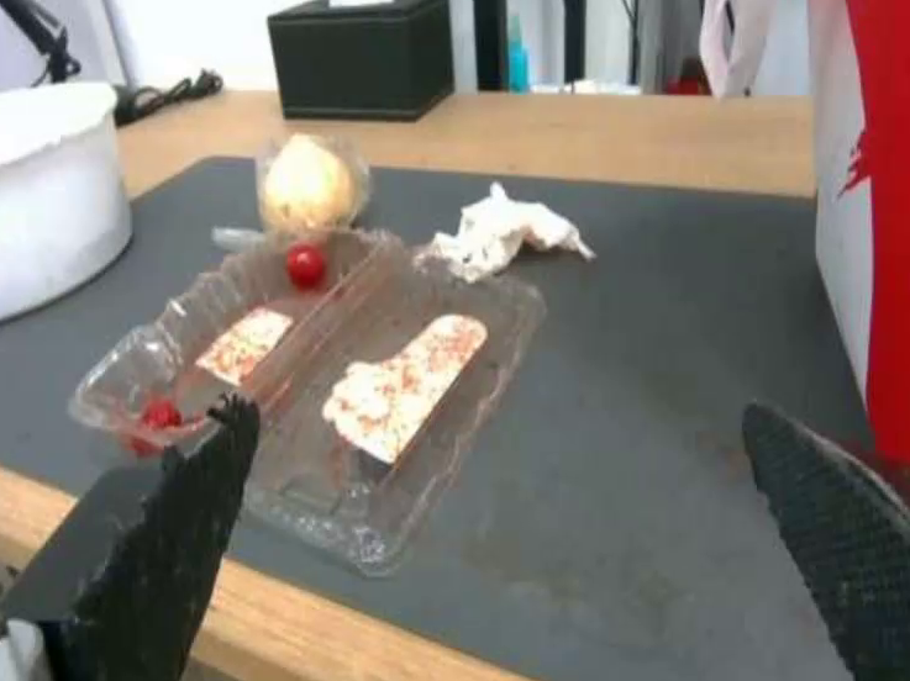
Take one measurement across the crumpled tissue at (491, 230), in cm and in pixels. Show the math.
Real span: about 10.4 cm
Edge pixels: (430, 242), (563, 217)
Apparent span = sqrt((563 - 430)^2 + (242 - 217)^2) = 135 px
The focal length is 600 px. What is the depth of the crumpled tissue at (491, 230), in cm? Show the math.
Depth = focal length * real span / apparent span = 600 * 10.4 / 135 = 46.2 cm
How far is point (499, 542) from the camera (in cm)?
27.8
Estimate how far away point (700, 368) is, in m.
0.348
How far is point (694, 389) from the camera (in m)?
0.337
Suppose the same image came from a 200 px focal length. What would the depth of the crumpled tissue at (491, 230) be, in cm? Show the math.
Depth = focal length * real span / apparent span = 200 * 10.4 / 135 = 15.4 cm
